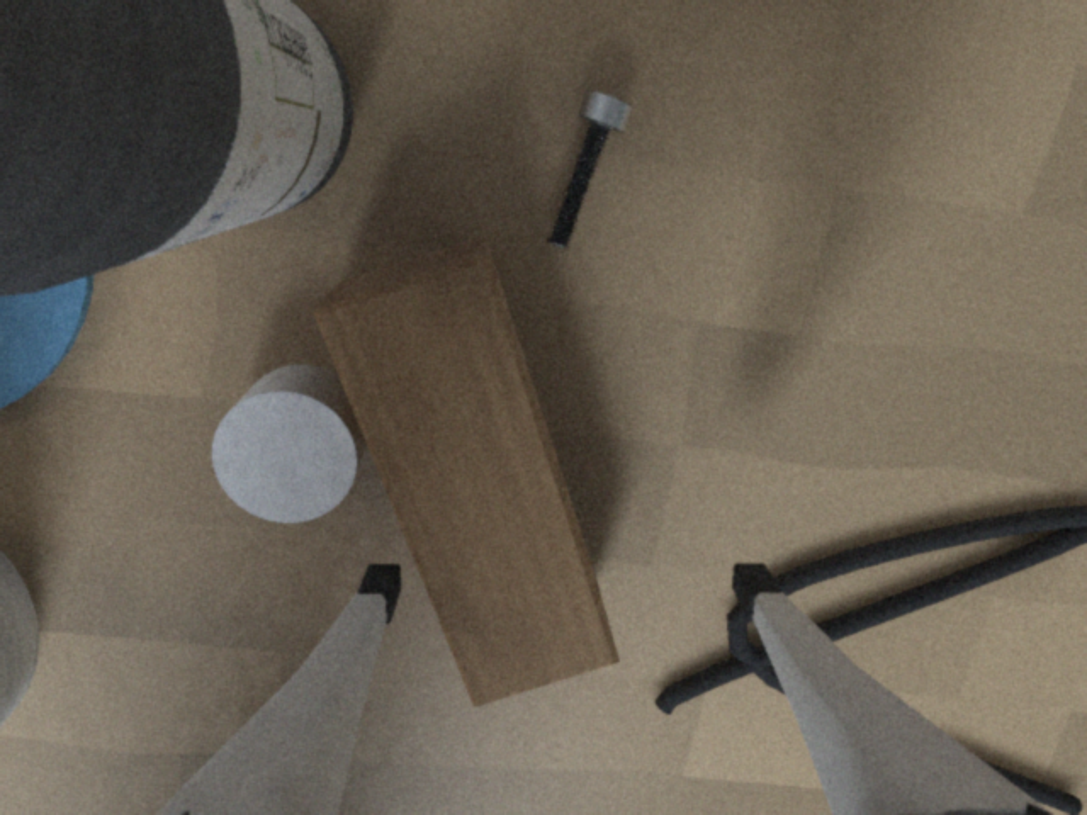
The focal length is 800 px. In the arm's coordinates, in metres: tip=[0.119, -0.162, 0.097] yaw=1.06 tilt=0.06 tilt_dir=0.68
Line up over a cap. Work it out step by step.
Cap: at (289, 445)
Going straight down, the gripper lands at: (553, 512)
Offset right in the image ~ -0.062 m
Offset up in the image ~ 0.029 m
Image right, in the arm's axes = (cos(yaw), sin(yaw)) = (cos(1.06), sin(1.06)) = (0.489, 0.872)
Image up, in the arm's axes = (-sin(yaw), cos(yaw)) = (-0.872, 0.489)
Move = offset right * image right + offset up * image up = -0.062 * (0.489, 0.872) + 0.029 * (-0.872, 0.489) = (-0.056, -0.040) m
Goal = tip + move = (0.119, -0.162) + (-0.056, -0.040) = (0.063, -0.202) m
Distance to move = sqrt((-0.056)**2 + (-0.040)**2) = 0.069 m
Lined up already (within 0.02 m)? 0.069 >= 0.02, so no
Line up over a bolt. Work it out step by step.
Bolt: at (602, 123)
Going straight down, the gripper lands at: (553, 512)
Offset right in the image ~ 0.009 m
Offset up in the image ~ 0.099 m
Image right, in the arm's axes = (cos(yaw), sin(yaw)) = (cos(1.06), sin(1.06)) = (0.489, 0.872)
Image up, in the arm's axes = (-sin(yaw), cos(yaw)) = (-0.872, 0.489)
Move = offset right * image right + offset up * image up = 0.009 * (0.489, 0.872) + 0.099 * (-0.872, 0.489) = (-0.082, 0.056) m
Goal = tip + move = (0.119, -0.162) + (-0.082, 0.056) = (0.037, -0.106) m
Distance to move = sqrt((-0.082)**2 + 0.056**2) = 0.099 m
Lined up already (within 0.02 m)? 0.099 >= 0.02, so no
